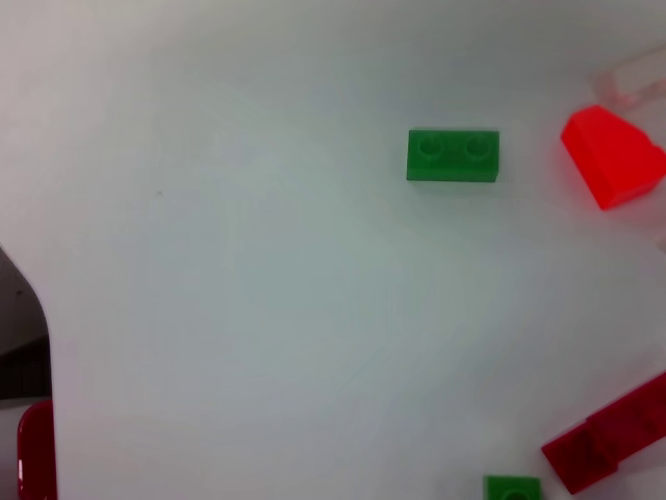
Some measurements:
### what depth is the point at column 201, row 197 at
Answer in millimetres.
234 millimetres

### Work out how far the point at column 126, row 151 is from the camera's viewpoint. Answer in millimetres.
242 millimetres

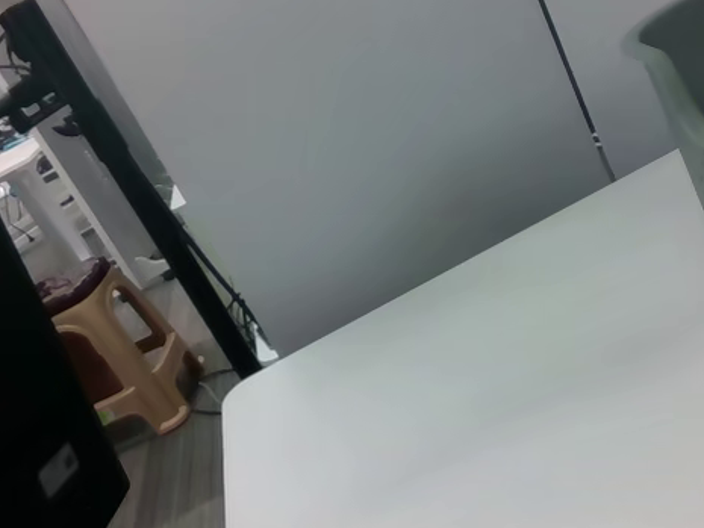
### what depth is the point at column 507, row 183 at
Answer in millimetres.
916 millimetres

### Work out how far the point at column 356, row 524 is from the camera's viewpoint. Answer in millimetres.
567 millimetres

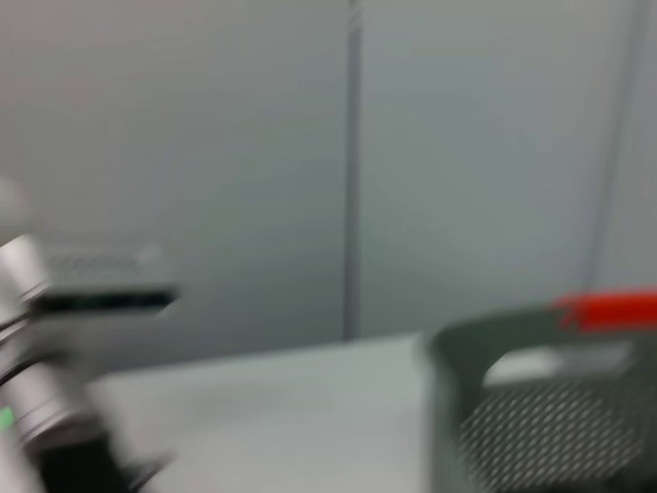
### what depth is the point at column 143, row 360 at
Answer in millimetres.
854 millimetres

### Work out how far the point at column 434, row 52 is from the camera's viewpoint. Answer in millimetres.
750 millimetres

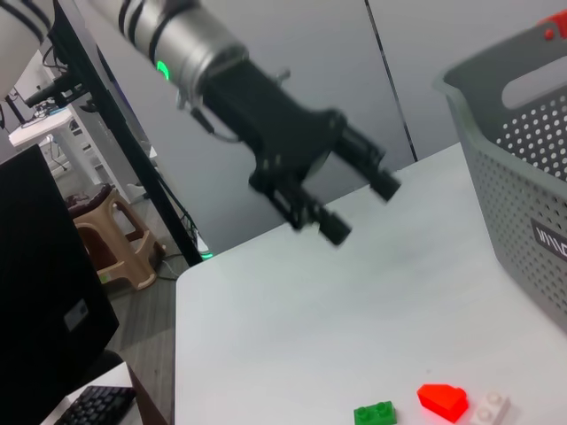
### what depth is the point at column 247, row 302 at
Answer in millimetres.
653 millimetres

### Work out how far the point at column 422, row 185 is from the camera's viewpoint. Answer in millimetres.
728 millimetres

